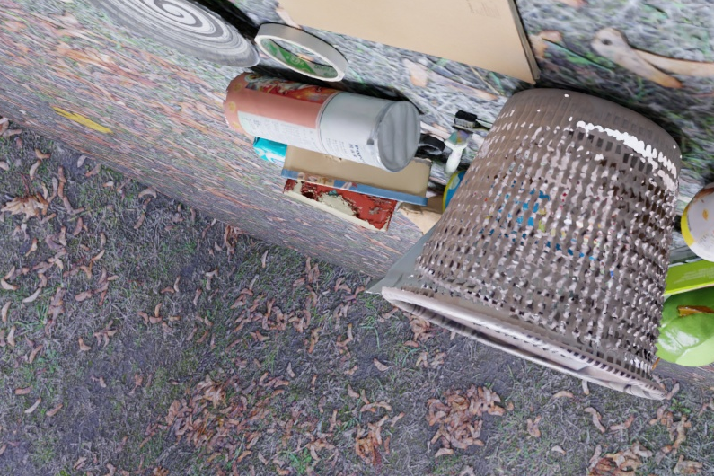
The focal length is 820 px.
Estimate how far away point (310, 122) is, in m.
0.815
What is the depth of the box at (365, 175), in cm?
95.1
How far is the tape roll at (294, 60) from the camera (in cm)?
75.5
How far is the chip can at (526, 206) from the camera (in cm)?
91.3
